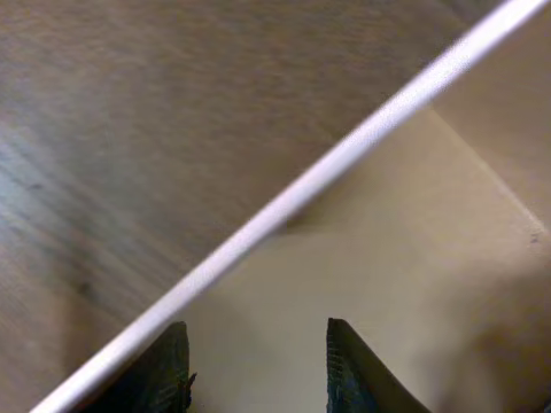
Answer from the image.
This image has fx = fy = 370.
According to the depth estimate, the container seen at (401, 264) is 5.6 inches from the camera.
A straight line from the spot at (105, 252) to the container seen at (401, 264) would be 4.5 inches long.
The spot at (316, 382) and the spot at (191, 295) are 2.3 inches apart.
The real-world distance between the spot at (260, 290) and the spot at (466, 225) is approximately 3.1 inches.
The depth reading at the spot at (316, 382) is 5.6 inches.
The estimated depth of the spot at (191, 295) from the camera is 5.6 inches.
